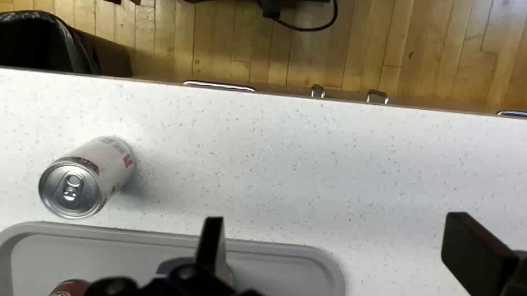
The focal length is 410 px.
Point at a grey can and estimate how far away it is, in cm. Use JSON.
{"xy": [86, 176], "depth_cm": 34.7}
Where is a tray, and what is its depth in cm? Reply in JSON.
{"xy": [42, 252], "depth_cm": 47.6}
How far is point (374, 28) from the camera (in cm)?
117.8
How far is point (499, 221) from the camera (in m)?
0.475
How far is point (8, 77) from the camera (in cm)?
41.5
